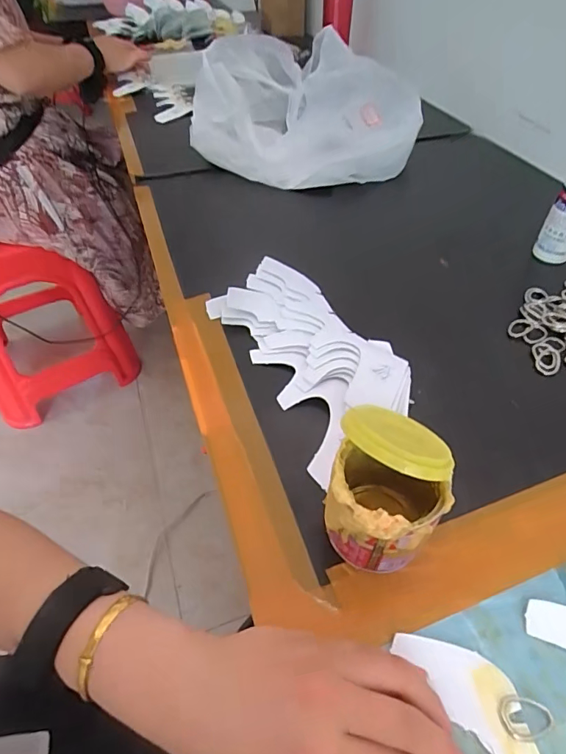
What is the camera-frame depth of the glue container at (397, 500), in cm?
27.0
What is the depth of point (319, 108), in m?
0.628
